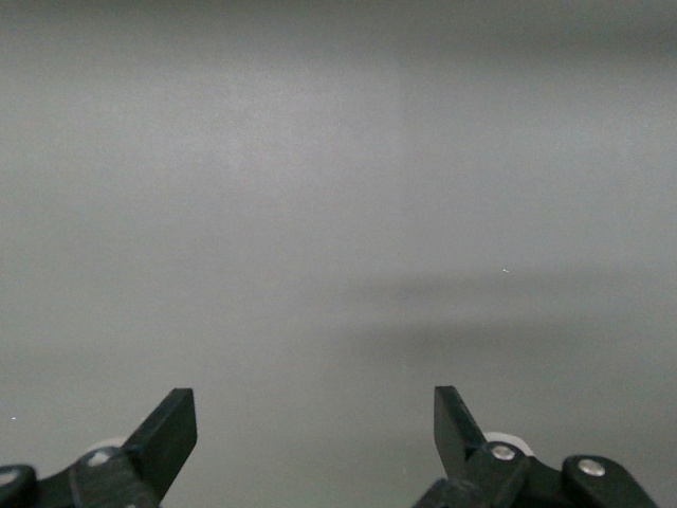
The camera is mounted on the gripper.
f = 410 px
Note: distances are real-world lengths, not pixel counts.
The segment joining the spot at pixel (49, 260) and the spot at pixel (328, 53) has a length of 45.4cm.
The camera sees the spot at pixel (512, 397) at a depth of 57.6cm.
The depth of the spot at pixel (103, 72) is 50.1cm.
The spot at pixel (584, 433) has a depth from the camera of 58.5cm.
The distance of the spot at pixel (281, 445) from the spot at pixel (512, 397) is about 33.6cm.
